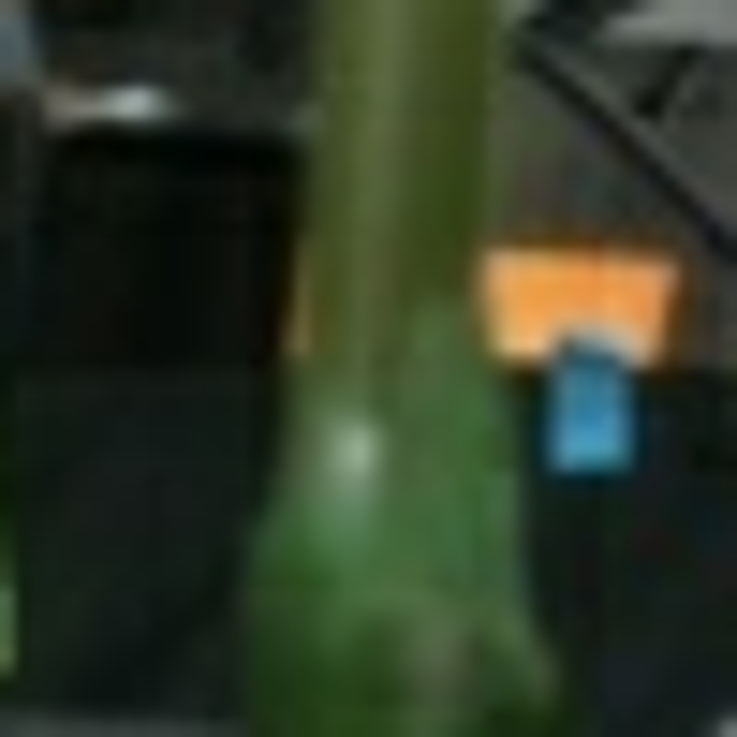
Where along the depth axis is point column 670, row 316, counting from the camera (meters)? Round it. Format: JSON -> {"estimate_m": 2.2}
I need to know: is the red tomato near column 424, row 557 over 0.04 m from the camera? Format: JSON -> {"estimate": null}
